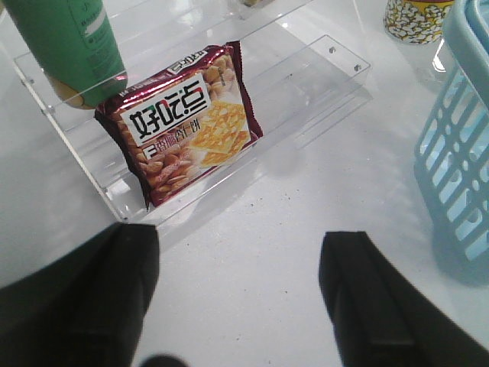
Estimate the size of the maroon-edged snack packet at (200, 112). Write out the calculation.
Real size ≈ 13.5 cm
Edge pixels: (124, 157), (244, 88)
Apparent size = √((244 - 124)² + (157 - 88)²) = 138 px
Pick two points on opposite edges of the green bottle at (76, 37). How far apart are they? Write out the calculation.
Real size ≈ 6.4 cm
Edge pixels: (37, 60), (107, 19)
Apparent size = √((107 - 37)² + (60 - 19)²) = 81 px
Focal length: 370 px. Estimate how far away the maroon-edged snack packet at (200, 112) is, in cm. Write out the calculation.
Distance = focal length · real size / apparent size = 370 · 13.5 / 138 = 36.2 cm
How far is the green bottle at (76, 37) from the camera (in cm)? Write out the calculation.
Distance = focal length · real size / apparent size = 370 · 6.4 / 81 = 29.2 cm
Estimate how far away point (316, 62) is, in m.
0.518
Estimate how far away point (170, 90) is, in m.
0.322
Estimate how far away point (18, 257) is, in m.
0.369
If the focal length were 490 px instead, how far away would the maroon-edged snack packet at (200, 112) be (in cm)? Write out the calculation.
Distance = focal length · real size / apparent size = 490 · 13.5 / 138 = 47.9 cm
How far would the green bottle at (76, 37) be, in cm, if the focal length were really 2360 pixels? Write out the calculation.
Distance = focal length · real size / apparent size = 2360 · 6.4 / 81 = 186.5 cm
